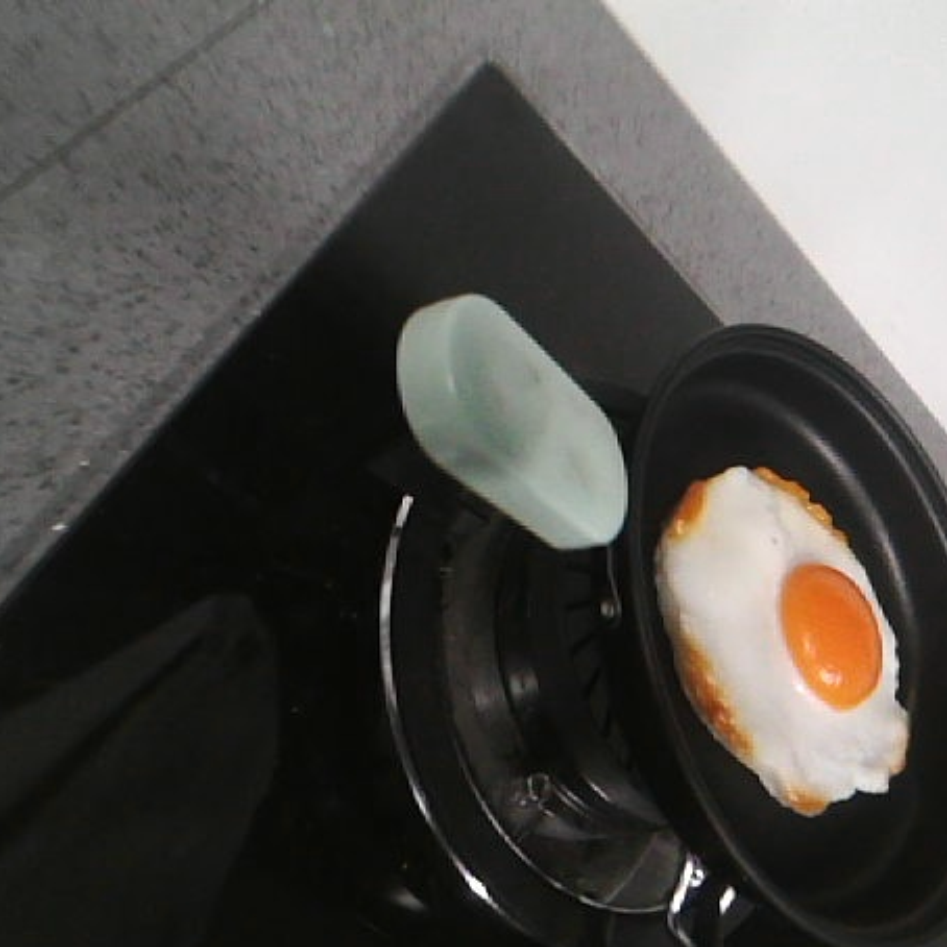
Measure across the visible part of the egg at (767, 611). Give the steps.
True span: about 9.5 cm
Opposite edges: (710, 478), (848, 798)
Apparent span = sqrt((848 - 710)^2 + (798 - 478)^2) = 348 px
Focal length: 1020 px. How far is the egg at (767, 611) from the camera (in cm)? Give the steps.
Distance = focal length * true span / apparent span = 1020 * 9.5 / 348 = 27.8 cm
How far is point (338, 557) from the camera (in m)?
0.271
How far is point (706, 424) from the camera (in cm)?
29.8
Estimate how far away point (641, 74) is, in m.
0.464
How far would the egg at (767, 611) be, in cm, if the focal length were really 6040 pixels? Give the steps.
Distance = focal length * true span / apparent span = 6040 * 9.5 / 348 = 164.9 cm
